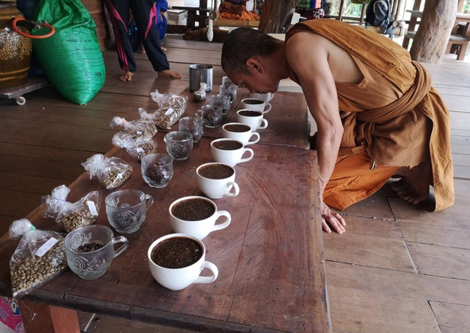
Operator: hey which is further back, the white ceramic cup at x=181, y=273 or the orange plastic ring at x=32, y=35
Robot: orange plastic ring
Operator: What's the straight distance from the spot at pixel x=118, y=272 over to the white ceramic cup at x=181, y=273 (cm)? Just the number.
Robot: 13.3
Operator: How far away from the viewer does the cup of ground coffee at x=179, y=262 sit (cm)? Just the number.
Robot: 95.6
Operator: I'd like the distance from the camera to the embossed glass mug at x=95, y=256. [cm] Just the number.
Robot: 95.8
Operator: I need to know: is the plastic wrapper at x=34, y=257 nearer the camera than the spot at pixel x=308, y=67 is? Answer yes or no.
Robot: Yes
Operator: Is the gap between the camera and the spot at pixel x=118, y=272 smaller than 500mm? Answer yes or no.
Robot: No
